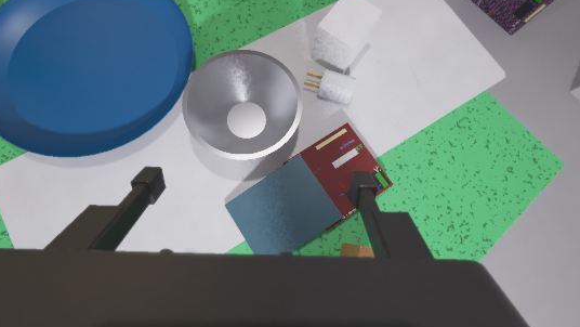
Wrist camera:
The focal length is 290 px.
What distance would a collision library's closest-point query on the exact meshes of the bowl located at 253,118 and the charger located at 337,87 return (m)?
0.03
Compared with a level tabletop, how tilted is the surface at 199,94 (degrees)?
58
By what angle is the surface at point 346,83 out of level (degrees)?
0
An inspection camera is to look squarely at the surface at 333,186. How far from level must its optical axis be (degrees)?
90
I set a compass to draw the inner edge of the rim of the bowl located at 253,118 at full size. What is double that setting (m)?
0.11
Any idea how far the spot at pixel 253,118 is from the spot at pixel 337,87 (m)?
0.10
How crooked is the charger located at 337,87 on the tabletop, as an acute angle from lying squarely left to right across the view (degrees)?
16
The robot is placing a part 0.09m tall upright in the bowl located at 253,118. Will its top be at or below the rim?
no
